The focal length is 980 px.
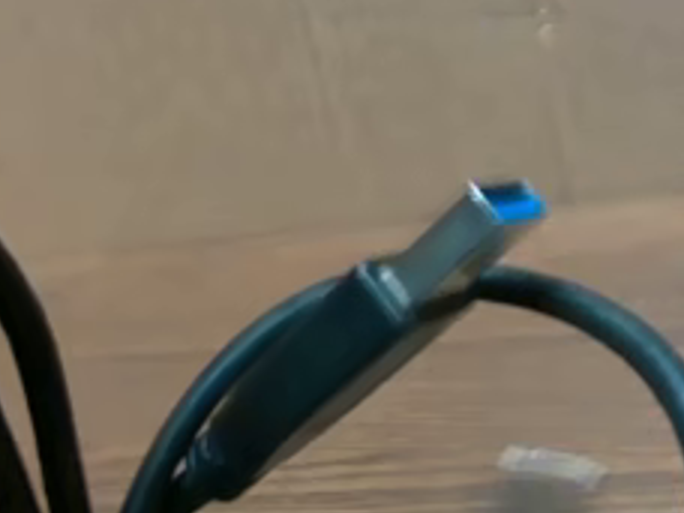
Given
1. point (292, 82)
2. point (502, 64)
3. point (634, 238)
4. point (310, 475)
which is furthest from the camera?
point (292, 82)

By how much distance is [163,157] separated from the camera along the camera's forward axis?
0.738m

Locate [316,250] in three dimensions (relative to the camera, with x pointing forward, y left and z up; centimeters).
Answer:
(67.7, 1.9, 0.4)

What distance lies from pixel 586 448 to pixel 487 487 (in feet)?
0.147

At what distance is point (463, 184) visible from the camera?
65.7 centimetres

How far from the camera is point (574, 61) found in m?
0.596

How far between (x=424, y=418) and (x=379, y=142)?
0.845 ft

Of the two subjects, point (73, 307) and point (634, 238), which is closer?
point (634, 238)

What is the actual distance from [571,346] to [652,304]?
0.165 ft

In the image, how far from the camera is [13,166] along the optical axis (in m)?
0.797

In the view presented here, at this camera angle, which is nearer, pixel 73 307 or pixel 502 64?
pixel 502 64

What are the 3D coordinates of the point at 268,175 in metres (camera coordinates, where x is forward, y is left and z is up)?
(0.711, 0.054, 0.058)

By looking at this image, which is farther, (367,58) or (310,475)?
(367,58)

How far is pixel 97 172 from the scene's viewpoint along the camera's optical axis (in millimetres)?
767

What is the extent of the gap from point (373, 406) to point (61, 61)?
406 millimetres

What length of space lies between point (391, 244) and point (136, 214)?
232 millimetres

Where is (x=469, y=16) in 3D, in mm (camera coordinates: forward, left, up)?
(608, -77, 146)

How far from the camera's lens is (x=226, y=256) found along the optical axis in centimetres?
71.3

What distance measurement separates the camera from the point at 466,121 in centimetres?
63.7

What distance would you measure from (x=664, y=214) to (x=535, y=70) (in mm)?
116

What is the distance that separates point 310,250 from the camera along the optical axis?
68.1 centimetres

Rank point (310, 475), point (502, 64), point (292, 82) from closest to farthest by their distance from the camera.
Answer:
point (310, 475) → point (502, 64) → point (292, 82)

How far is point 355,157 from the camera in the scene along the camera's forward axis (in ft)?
2.226
